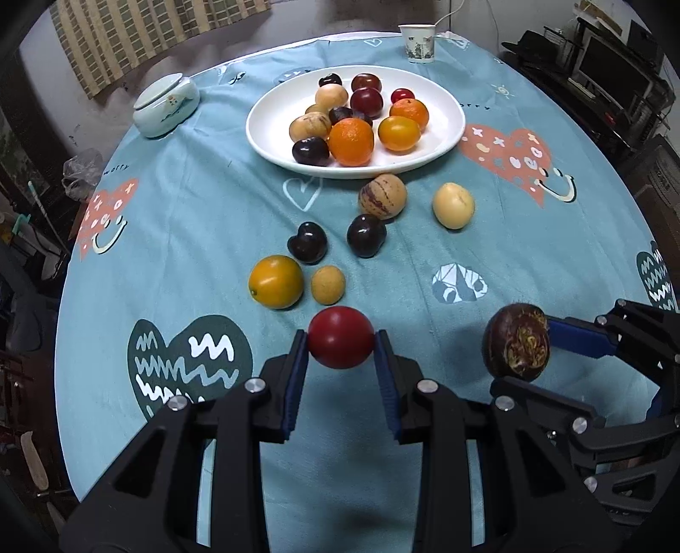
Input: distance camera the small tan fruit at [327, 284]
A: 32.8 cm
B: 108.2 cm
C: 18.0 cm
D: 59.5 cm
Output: C
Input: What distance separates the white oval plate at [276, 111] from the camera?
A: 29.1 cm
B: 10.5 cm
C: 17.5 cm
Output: A
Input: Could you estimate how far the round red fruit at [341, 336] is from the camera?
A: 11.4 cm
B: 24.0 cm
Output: A
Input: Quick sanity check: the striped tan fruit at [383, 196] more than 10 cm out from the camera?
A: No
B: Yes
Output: B
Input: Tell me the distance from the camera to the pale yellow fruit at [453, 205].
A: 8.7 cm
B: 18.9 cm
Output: B
